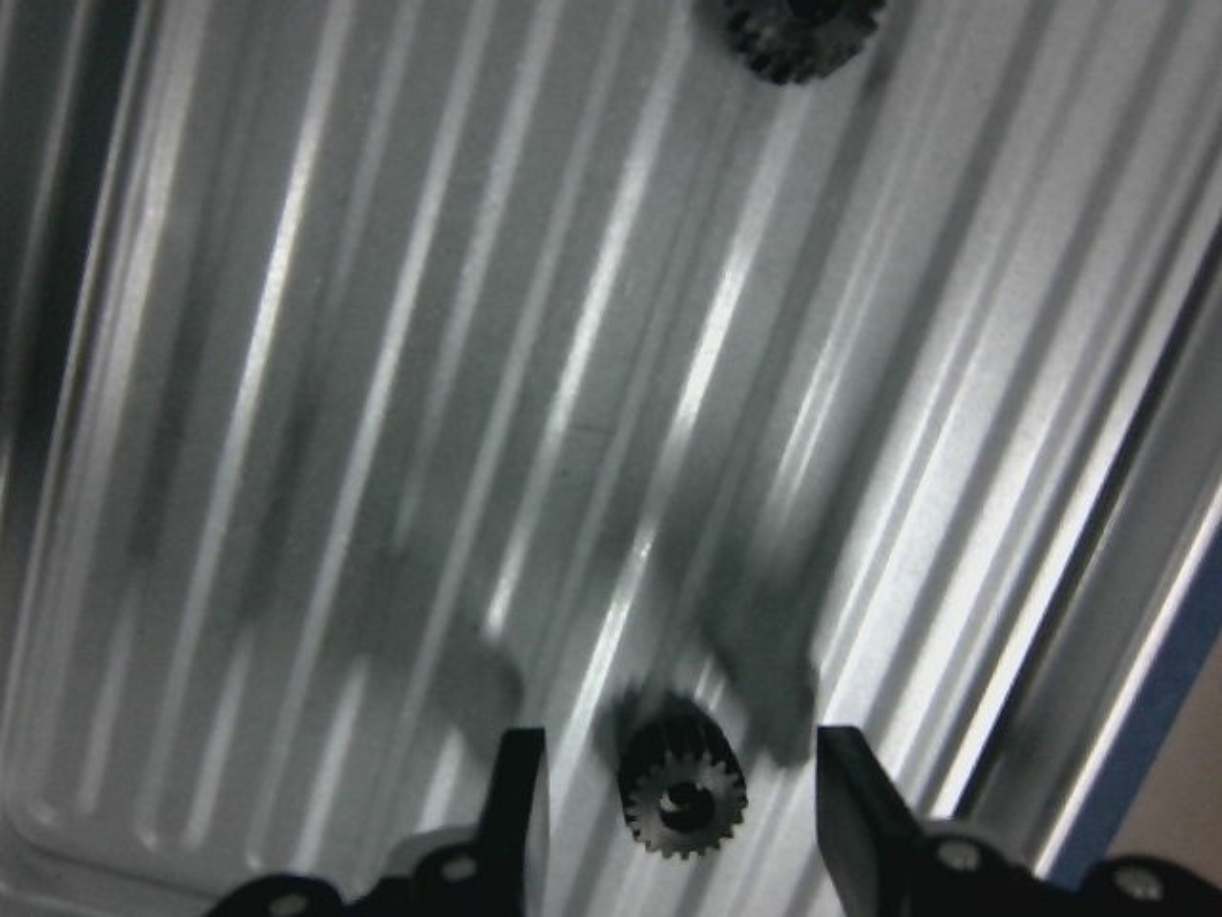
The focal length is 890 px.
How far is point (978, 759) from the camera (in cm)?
16.3
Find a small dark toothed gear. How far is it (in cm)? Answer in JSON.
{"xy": [791, 39], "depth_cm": 12.7}
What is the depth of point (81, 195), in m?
0.138
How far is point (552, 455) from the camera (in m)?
0.148
